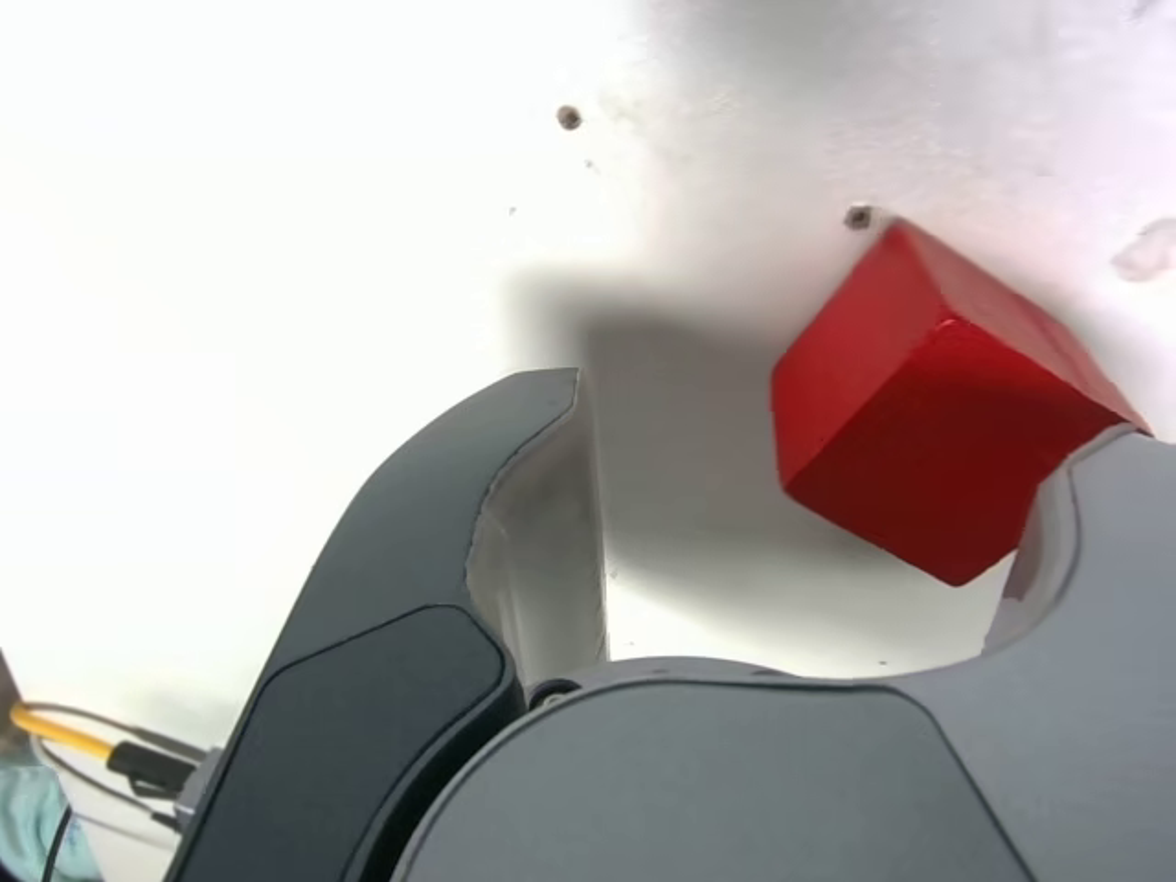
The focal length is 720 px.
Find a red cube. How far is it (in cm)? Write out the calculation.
Pixel: (936, 423)
Edge pixels: (840, 524), (992, 337)
Apparent size = √((992 - 840)² + (524 - 337)²) = 241 px
Real size ≈ 3.8 cm
Distance from the camera = focal length · real size / apparent size = 720 · 3.8 / 241 = 11.4 cm
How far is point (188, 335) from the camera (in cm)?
18.7
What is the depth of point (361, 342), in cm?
17.4
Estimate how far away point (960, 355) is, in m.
0.099
